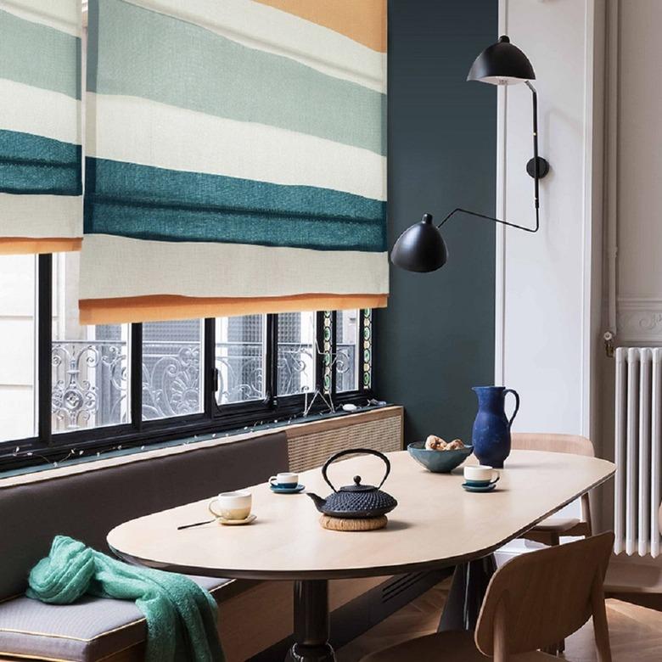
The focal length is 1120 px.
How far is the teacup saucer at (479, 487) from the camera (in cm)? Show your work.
Endpoints: (462, 487), (496, 485)
Physical size ≈ 10.5 cm
Apparent size = √((496 − 462)² + (487 − 485)²) = 34 px
Distance from the camera = focal length × physical size / apparent size = 1120 × 10.5 / 34 = 345.9 cm
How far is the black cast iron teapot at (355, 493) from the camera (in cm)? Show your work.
Endpoints: (309, 496), (392, 496)
Physical size ≈ 21.7 cm
Apparent size = 392 − 309 = 83 px
Distance from the camera = focal length × physical size / apparent size = 1120 × 21.7 / 83 = 292.8 cm
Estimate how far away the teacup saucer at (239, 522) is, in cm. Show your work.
Endpoints: (218, 522), (256, 517)
Physical size ≈ 10.1 cm
Apparent size = √((256 − 218)² + (522 − 517)²) = 38 px
Distance from the camera = focal length × physical size / apparent size = 1120 × 10.1 / 38 = 297.7 cm
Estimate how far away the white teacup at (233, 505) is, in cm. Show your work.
Endpoints: (214, 505), (251, 505)
Physical size ≈ 9.8 cm
Apparent size = 251 − 214 = 37 px
Distance from the camera = focal length × physical size / apparent size = 1120 × 9.8 / 37 = 296.6 cm
